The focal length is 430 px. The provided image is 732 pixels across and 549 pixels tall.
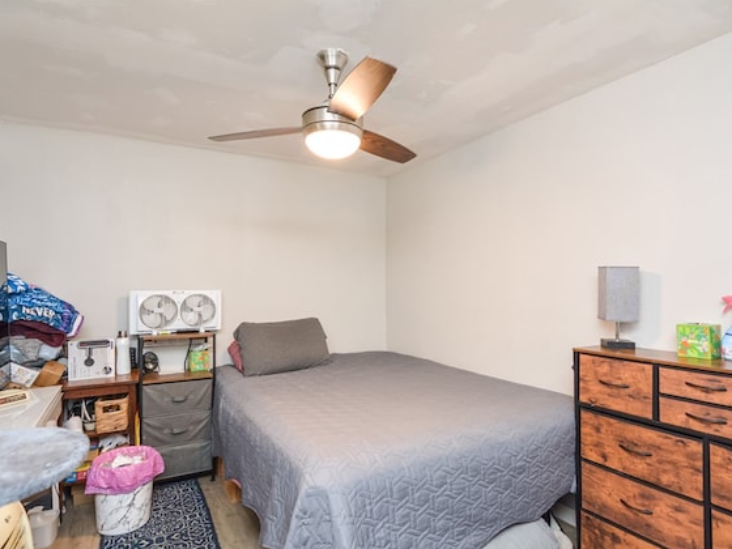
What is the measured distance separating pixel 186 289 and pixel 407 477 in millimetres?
2497

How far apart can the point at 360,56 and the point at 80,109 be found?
187cm

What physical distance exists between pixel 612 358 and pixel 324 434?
1307mm

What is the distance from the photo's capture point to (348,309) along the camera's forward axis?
4.13m

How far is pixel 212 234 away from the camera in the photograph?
3538 mm

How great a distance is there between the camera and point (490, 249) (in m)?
3.07

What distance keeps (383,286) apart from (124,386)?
7.86 feet

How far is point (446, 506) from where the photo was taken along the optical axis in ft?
5.44

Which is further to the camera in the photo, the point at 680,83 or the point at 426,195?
the point at 426,195

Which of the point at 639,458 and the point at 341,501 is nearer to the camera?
the point at 341,501

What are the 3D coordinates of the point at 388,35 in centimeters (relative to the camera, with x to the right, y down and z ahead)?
(10, -104, 188)

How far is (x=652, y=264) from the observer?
2.12m

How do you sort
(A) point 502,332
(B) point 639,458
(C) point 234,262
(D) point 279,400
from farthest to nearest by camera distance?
(C) point 234,262 > (A) point 502,332 > (D) point 279,400 > (B) point 639,458

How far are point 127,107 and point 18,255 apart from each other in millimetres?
1286

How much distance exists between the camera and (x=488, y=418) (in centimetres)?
200

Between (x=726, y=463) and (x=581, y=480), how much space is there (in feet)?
2.06

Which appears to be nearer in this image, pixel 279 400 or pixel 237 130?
pixel 279 400

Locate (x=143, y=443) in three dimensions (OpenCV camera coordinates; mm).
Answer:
(-1453, 1105, 2828)

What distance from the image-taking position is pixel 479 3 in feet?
5.47

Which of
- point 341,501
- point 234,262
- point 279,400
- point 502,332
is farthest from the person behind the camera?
point 234,262

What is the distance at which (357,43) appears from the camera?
1942 millimetres

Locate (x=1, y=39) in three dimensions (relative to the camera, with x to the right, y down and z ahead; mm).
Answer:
(-1618, -1043, 1939)

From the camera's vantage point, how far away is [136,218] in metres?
3.29
